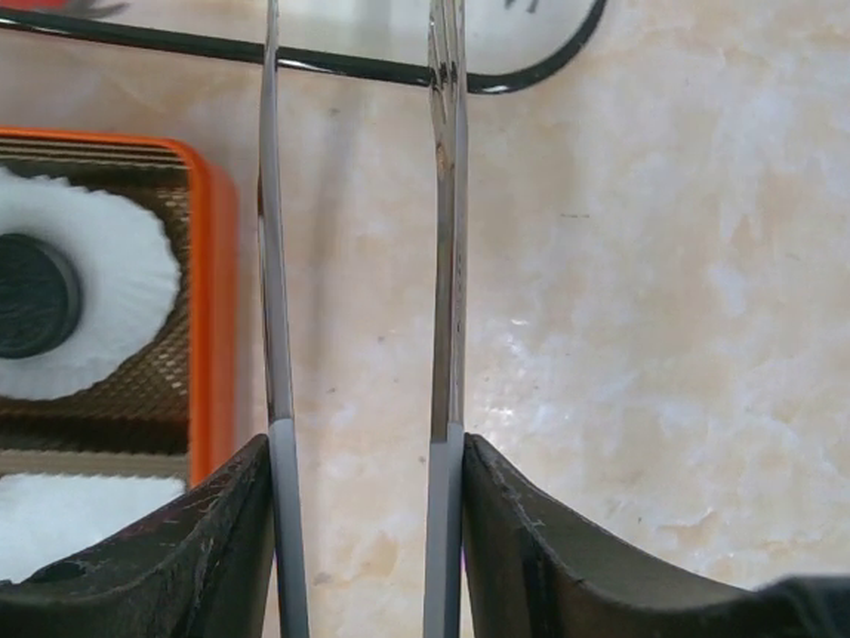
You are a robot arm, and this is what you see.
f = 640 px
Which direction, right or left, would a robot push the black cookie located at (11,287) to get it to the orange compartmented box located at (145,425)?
right

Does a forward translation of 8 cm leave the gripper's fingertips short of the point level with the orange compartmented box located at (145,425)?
no

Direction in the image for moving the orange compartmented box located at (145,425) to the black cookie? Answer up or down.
up

